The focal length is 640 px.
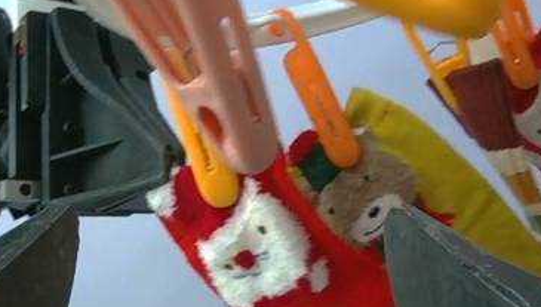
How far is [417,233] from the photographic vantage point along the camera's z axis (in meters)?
0.128

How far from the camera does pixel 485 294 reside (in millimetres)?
93

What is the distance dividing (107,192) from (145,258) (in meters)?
0.503

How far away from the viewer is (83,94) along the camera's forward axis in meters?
0.302

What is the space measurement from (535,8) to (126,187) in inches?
28.14

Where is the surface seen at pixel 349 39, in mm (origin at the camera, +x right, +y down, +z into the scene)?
(96, -142, 802)

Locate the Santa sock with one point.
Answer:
(297,298)

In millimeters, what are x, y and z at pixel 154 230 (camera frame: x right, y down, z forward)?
(-140, 93, 766)

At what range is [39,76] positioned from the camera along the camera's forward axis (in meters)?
0.310

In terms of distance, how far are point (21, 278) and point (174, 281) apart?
675 millimetres

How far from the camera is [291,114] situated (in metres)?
0.790

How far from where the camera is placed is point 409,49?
810mm

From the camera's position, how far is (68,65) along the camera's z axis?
11.84 inches

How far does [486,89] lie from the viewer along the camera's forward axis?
0.951 feet
